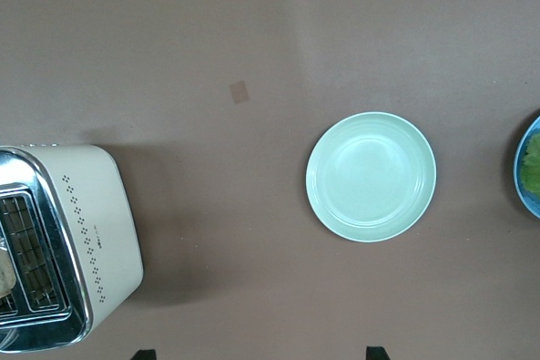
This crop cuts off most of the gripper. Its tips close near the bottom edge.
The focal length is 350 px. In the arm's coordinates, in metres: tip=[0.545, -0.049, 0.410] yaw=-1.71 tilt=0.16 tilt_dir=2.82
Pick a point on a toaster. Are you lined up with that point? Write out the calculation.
Toaster: pixel (67, 259)
Going straight down, the gripper lands at: (286, 199)
Gap right in the image ≈ -0.252 m
Gap up in the image ≈ -0.033 m
Image right, in the arm's axes = (cos(yaw), sin(yaw)) = (cos(-1.71), sin(-1.71)) = (-0.139, -0.990)
Image up, in the arm's axes = (-sin(yaw), cos(yaw)) = (0.990, -0.139)
Move = gap right × image right + gap up × image up = -0.252 × (-0.139, -0.990) + (-0.033) × (0.990, -0.139) = (0.002, 0.254) m
New position = tip + move = (0.545, -0.049) + (0.002, 0.254) = (0.547, 0.205) m
Length of the move = √(0.002² + 0.254²) = 0.254 m
Lined up (within 0.02 m)? 0.254 ≥ 0.02, so no
